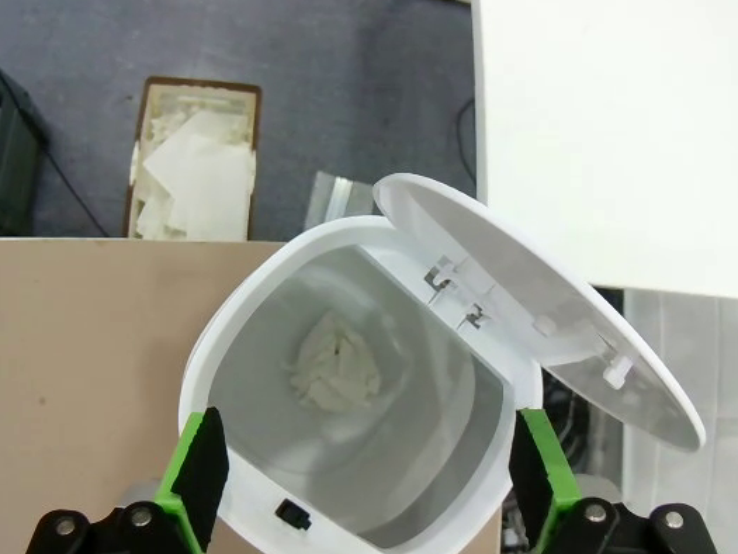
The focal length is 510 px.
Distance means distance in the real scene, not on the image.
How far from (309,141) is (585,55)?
35.35 inches

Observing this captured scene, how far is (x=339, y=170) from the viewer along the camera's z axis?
1.256 meters

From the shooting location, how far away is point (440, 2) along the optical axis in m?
1.424

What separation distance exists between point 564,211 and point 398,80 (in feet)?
3.495

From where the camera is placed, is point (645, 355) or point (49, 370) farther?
point (49, 370)

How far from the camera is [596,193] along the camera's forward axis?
408mm

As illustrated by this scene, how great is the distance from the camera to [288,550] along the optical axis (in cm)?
16.5

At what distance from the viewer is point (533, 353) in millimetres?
186

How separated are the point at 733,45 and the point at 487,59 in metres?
0.453

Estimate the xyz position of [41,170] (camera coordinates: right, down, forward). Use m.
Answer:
(-0.782, -0.252, 1.029)

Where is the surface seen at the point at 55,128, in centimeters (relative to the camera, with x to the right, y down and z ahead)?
(-76.5, -36.0, 104.9)

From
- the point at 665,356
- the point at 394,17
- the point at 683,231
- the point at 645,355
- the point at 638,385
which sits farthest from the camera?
the point at 394,17

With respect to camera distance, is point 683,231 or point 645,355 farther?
point 683,231

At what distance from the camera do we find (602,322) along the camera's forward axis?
3.50 inches

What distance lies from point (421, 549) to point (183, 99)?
1.009 meters

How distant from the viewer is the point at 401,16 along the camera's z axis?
1.370m

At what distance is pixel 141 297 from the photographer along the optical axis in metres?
0.282
